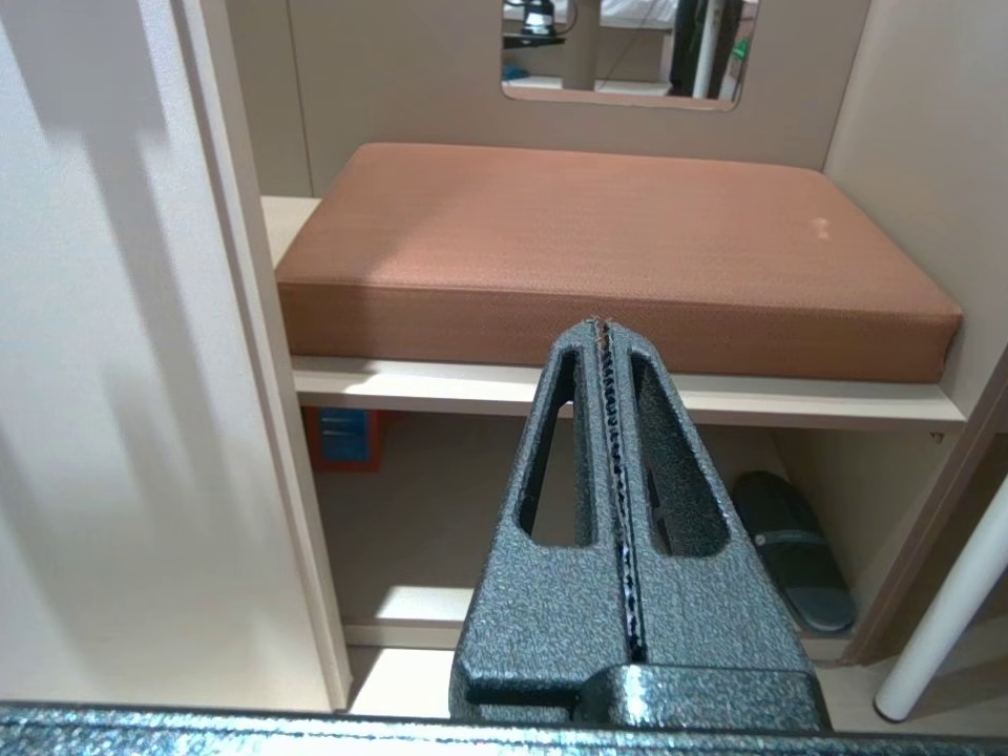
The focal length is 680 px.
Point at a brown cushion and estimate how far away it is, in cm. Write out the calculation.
Pixel: (473, 245)
Edge pixels: (291, 246), (925, 275)
Size in pixels = √((925 − 291)² + (275 − 246)²) = 635 px
Real size ≈ 67.2 cm
Depth = focal length × real size ÷ size in pixels = 680 × 67.2 ÷ 635 = 72.0 cm
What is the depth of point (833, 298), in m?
0.665
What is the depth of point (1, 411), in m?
0.539
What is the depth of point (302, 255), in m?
0.685
